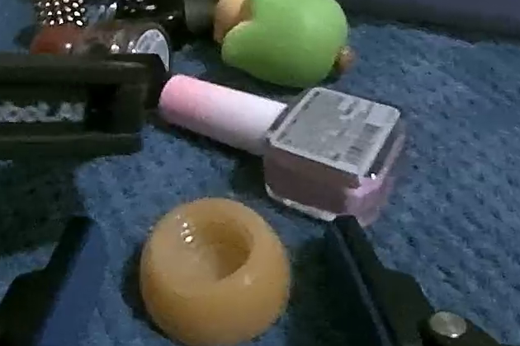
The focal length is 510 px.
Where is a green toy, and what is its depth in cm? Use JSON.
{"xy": [281, 30], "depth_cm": 16.3}
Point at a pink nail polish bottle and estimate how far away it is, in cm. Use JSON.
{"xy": [327, 150], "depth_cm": 12.6}
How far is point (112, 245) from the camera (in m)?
0.13
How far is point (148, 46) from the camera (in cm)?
17.4
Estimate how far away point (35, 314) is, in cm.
8.1
